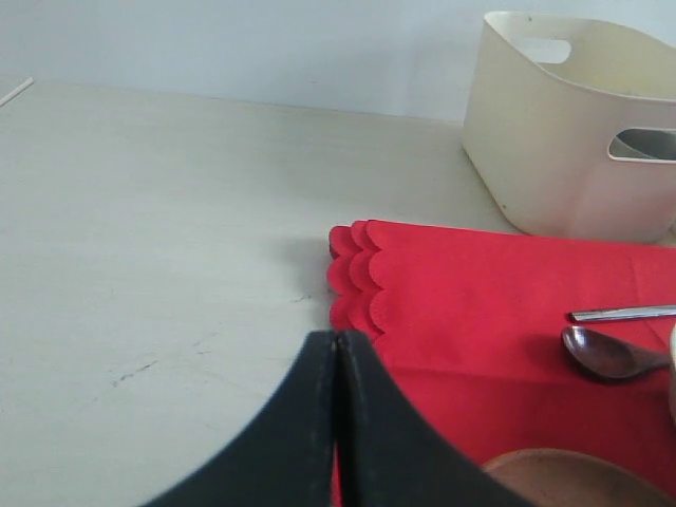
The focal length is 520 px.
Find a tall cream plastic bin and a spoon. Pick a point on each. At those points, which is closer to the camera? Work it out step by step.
Tall cream plastic bin: pixel (543, 121), depth ≈ 42.5 cm
Spoon: pixel (606, 356), depth ≈ 34.7 cm
Depths: 34.7 < 42.5
Closer: spoon
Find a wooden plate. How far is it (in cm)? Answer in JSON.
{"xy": [552, 477], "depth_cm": 27.7}
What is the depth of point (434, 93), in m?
0.66
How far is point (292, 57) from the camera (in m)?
0.64
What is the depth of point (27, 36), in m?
0.63
